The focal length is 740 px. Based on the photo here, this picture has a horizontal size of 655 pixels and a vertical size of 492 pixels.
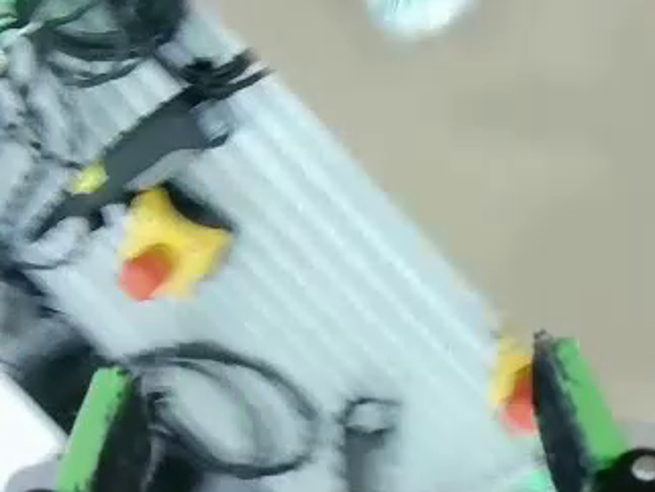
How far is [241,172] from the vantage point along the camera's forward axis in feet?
2.00

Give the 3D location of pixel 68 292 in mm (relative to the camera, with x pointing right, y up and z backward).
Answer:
(-291, -57, -788)

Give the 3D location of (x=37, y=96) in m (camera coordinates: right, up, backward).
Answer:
(-0.262, 0.129, -0.613)

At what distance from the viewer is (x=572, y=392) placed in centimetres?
12.0

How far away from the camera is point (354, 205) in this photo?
584 millimetres

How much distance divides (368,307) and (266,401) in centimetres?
18.4

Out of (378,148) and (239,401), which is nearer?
(378,148)

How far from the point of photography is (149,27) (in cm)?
54.3

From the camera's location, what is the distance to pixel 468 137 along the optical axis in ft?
1.21

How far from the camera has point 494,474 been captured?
2.209ft

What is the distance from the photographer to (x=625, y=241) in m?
0.36

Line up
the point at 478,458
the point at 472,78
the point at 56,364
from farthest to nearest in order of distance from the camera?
the point at 56,364, the point at 478,458, the point at 472,78

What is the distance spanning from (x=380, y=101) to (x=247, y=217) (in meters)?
0.28

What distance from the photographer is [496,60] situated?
34.0cm

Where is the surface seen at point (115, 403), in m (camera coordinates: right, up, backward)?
(-0.038, -0.028, -0.125)

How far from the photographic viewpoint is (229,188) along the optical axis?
0.62 metres

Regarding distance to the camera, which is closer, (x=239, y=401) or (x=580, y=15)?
(x=580, y=15)

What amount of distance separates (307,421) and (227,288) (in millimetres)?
166

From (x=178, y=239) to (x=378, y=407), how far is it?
244mm

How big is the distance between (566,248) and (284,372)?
1.303 feet

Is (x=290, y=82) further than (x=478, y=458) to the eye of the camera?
No

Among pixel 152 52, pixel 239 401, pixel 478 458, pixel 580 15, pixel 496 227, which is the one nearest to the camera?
pixel 580 15

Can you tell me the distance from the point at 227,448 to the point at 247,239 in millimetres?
296
